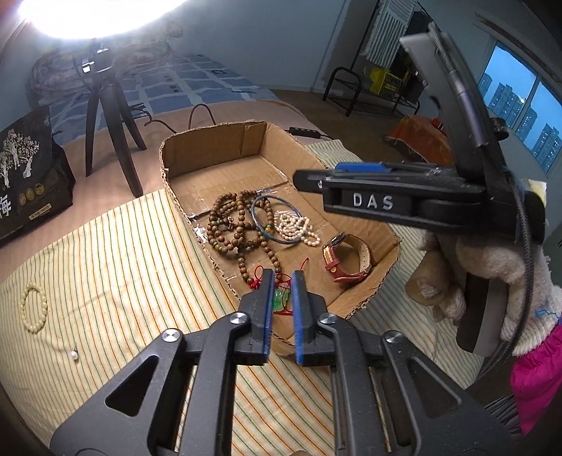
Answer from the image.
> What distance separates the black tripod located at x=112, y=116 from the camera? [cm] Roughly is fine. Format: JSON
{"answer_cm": 18}
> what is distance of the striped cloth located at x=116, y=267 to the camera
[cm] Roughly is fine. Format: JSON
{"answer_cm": 17}
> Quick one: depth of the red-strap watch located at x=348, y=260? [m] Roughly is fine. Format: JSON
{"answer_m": 0.24}
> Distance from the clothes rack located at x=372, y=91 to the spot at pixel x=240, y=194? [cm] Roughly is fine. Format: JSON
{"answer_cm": 206}
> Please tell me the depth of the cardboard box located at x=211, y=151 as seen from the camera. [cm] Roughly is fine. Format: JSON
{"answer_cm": 28}
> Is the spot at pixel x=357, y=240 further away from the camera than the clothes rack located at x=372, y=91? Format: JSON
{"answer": false}
